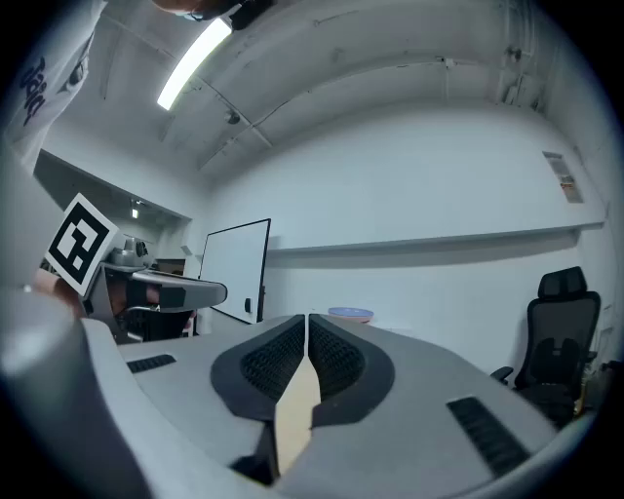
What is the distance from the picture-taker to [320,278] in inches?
48.65

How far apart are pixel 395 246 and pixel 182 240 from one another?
3784 millimetres

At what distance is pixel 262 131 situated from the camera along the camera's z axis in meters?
1.753

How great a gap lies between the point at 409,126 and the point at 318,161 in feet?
3.231

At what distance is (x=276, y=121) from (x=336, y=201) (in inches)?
60.40

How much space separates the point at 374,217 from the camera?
979mm

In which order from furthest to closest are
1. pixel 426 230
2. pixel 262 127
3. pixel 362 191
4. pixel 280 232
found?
pixel 262 127 → pixel 280 232 → pixel 362 191 → pixel 426 230

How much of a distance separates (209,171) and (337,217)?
3227mm

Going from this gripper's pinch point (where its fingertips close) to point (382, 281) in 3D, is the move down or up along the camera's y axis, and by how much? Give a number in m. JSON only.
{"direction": "down", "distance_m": 0.207}

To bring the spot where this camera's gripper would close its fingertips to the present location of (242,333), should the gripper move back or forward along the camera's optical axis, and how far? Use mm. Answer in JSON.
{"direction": "back", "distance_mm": 36}

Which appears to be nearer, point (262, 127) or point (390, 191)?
point (390, 191)

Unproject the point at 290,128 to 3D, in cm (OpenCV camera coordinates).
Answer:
(-29.5, -162.1, 171.0)

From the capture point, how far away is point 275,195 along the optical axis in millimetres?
1596

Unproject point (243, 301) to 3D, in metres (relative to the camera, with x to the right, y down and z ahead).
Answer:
(-0.598, 0.496, 1.179)

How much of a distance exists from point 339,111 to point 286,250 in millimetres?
1796

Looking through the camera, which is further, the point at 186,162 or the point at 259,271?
the point at 186,162

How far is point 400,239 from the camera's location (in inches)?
33.80

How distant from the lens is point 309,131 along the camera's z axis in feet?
5.540

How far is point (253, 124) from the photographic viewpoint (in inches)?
61.71

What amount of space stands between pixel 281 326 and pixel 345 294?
109.7cm

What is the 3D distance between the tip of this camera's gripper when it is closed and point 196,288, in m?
0.101

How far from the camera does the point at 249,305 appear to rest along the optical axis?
1.111 m

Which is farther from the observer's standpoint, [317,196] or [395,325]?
[317,196]

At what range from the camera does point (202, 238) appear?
7.909 ft

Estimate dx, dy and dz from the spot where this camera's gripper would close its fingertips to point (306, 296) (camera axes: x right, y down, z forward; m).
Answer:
(-0.035, 0.399, 1.141)

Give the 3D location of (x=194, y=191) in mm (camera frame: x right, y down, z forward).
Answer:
(-2500, -1151, 2561)

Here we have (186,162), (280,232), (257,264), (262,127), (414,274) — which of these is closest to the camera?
(414,274)
